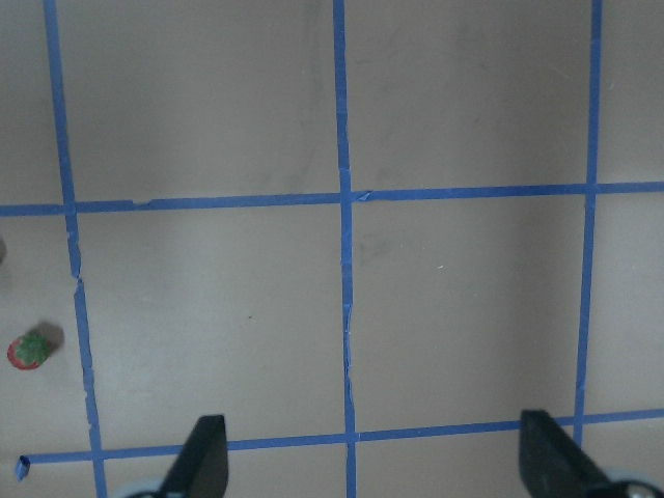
how much to nudge the hand left or right for the strawberry at [28, 352]
1) 275 mm to the left
2) 275 mm to the right
1) 275 mm to the left

how far forward along the tool axis is the strawberry at [28, 352] relative to the finger tips
1) 119 mm
2) 242 mm
2) 242 mm

